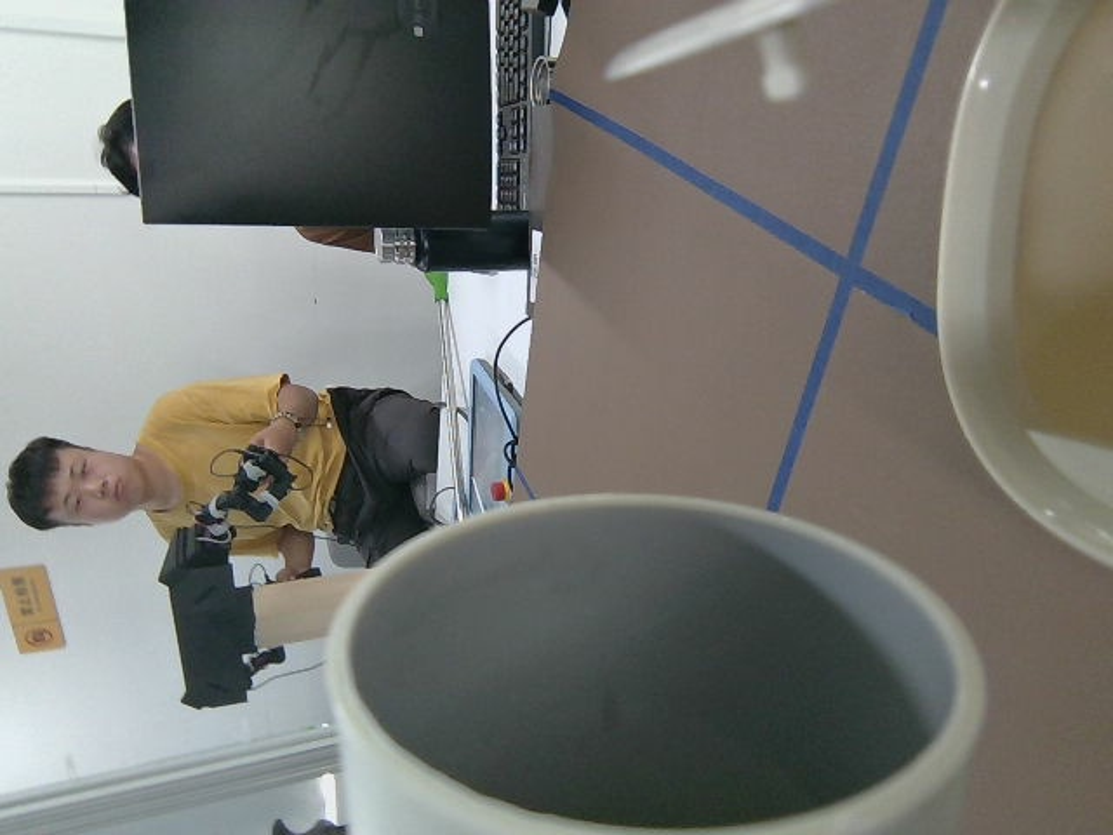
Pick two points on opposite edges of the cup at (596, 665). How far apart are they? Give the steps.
Physical span ≈ 9.0 cm
Edges: (327, 665), (979, 665)
Apparent span = 979 − 327 = 652 px
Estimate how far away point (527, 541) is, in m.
0.142
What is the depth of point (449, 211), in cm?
79.4
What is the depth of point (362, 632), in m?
0.117
